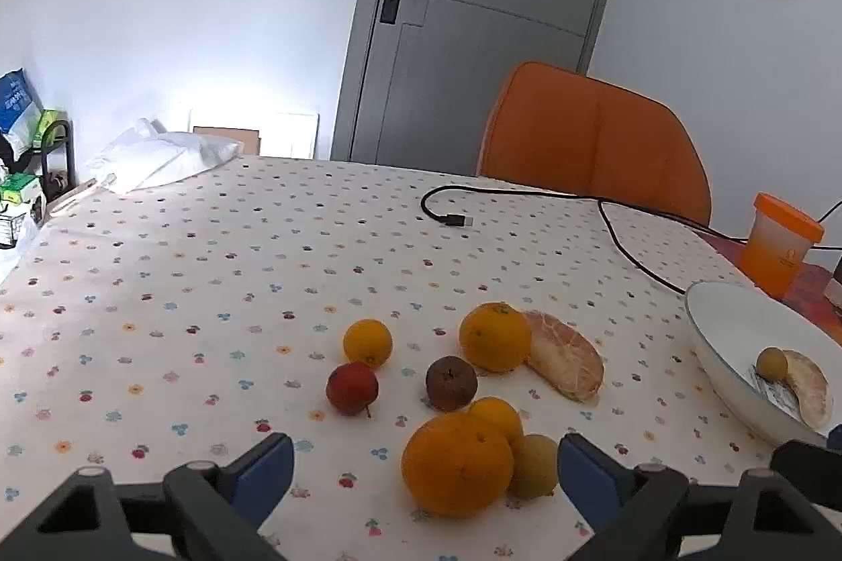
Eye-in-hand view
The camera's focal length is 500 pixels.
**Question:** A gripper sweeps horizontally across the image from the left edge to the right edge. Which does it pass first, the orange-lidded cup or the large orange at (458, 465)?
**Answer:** The large orange

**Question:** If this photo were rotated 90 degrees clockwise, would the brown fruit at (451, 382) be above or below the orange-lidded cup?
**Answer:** Above

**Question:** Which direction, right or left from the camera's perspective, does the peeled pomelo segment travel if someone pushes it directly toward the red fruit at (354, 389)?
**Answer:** Left

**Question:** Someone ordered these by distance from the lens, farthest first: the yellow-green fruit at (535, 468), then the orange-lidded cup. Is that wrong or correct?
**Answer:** Wrong

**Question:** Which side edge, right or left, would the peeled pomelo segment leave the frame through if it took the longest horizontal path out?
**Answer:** Left

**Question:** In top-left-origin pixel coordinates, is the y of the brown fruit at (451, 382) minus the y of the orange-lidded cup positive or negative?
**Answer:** Positive

